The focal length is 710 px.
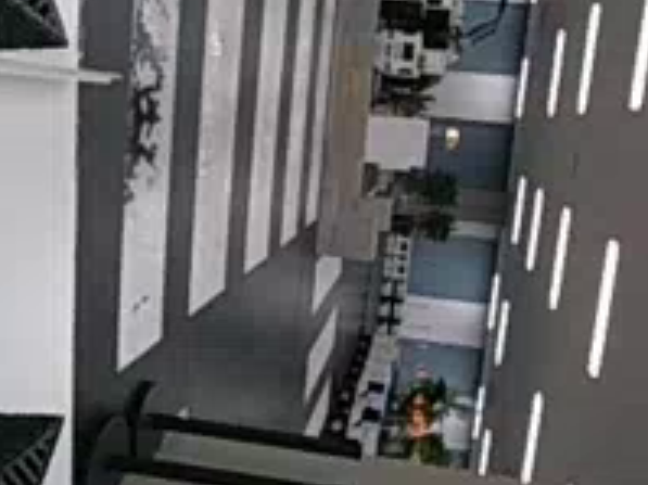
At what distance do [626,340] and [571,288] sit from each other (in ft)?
7.042

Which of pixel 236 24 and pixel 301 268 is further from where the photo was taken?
pixel 301 268

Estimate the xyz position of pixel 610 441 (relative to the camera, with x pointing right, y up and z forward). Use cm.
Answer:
(226.2, -157.2, 561.1)

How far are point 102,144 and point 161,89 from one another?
1.597 ft

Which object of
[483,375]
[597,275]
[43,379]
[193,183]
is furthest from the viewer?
[483,375]

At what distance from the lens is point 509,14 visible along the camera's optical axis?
13908 millimetres

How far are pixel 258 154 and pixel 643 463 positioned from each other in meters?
3.335

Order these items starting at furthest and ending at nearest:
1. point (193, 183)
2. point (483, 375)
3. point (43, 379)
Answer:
point (483, 375)
point (193, 183)
point (43, 379)

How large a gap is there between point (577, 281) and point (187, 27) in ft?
19.110

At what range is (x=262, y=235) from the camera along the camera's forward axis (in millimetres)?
4499

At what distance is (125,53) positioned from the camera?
2294 millimetres

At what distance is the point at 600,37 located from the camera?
764.1 centimetres

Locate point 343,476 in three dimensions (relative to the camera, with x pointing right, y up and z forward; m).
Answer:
(0.080, -0.977, 2.954)

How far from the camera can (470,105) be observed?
14306 millimetres

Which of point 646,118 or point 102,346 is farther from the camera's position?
point 646,118

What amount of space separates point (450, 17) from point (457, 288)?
6.575 metres

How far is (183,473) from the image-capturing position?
241.2 cm

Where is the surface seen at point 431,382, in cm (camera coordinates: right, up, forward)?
(163.6, -213.9, 1084.7)

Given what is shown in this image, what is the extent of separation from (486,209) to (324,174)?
8441 mm

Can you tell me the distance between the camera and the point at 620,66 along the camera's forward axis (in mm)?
6684

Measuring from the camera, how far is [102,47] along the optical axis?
7.033 ft

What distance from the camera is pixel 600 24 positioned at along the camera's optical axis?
7.711m

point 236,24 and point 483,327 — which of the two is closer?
point 236,24
